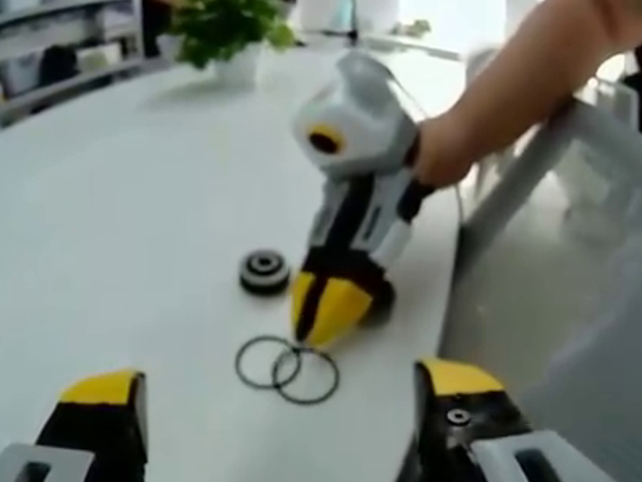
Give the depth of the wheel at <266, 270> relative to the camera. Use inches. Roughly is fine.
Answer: The z-distance from the camera to the wheel at <266, 270> is 11 inches.
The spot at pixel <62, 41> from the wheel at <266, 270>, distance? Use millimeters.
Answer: The estimated distance from the wheel at <266, 270> to the spot at pixel <62, 41> is 2863 millimeters.
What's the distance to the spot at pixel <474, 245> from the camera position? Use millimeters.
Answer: The distance from the camera to the spot at pixel <474, 245> is 351 millimeters.
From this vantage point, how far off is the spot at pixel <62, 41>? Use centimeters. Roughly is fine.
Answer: The estimated depth of the spot at pixel <62, 41> from the camera is 175 centimeters.
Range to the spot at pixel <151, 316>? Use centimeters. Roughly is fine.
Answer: The distance from the camera to the spot at pixel <151, 316> is 24 centimeters.
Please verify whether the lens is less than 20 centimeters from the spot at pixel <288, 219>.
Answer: nope
